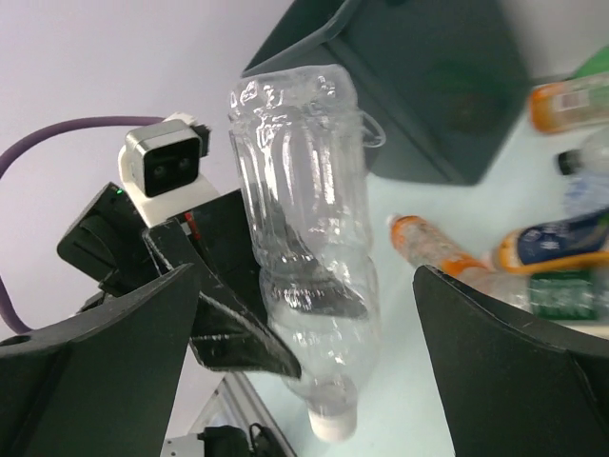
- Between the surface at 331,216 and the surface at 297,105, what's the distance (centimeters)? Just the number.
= 5.6
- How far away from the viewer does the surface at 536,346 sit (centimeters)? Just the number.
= 7.0
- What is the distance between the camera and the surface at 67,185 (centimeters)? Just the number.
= 60.1
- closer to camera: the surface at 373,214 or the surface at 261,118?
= surface at 261,118
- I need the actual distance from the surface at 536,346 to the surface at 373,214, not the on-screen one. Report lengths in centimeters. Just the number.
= 68.4
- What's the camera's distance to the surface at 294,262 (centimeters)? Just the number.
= 18.9
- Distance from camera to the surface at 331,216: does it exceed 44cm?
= No.
